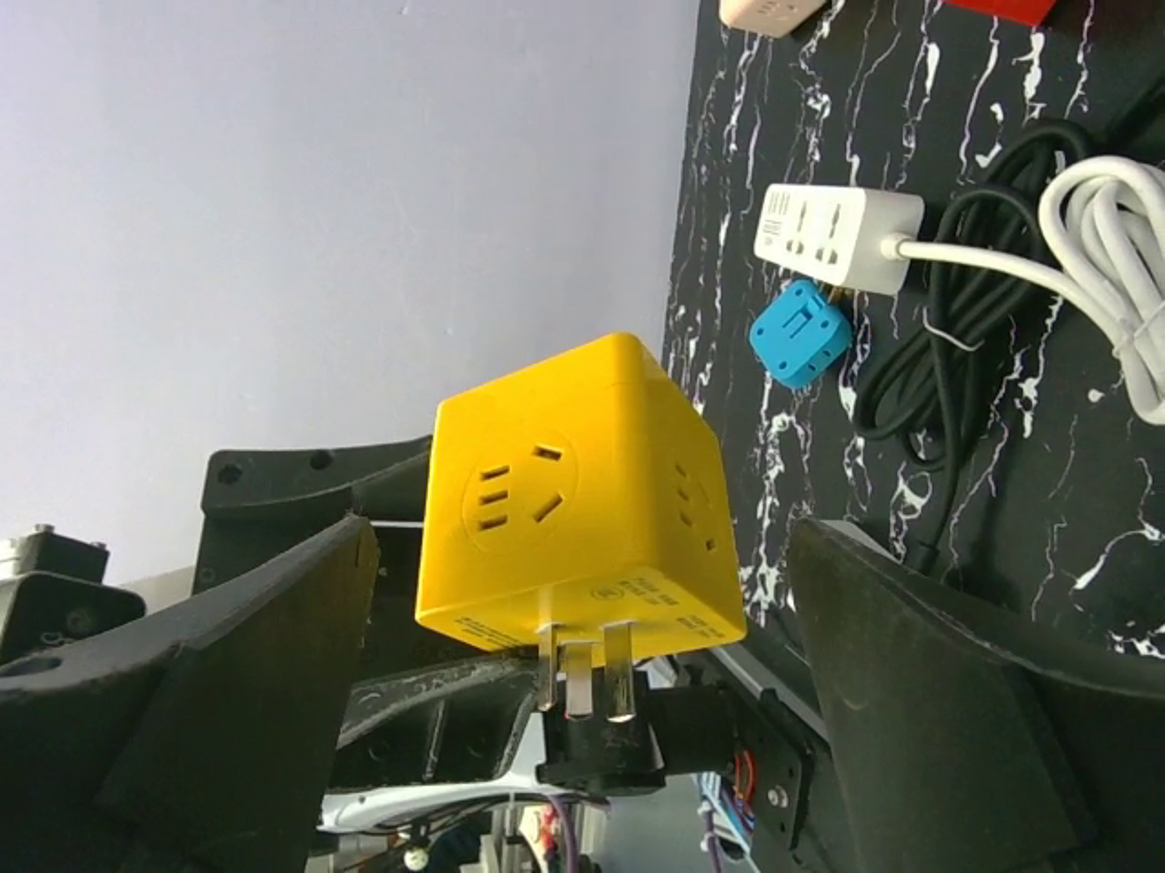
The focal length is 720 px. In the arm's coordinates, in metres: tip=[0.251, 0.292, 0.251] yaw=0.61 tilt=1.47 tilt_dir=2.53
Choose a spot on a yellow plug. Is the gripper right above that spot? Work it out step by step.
Yellow plug: pixel (579, 519)
Spot straight below the gripper: (581, 537)
Gap right in the image ≈ 0.008 m
Gap up in the image ≈ 0.002 m
Image right, in the arm's axes = (cos(yaw), sin(yaw)) = (cos(0.61), sin(0.61)) = (0.820, 0.573)
Image up, in the arm's axes = (-sin(yaw), cos(yaw)) = (-0.573, 0.820)
Move = gap right × image right + gap up × image up = 0.008 × (0.820, 0.573) + 0.002 × (-0.573, 0.820) = (0.005, 0.006) m
Target = tip + move = (0.251, 0.292) + (0.005, 0.006) = (0.256, 0.298) m
Distance to move = √(0.005² + 0.006²) = 0.008 m
Lined up (within 0.02 m)? 0.008 < 0.02, so yes
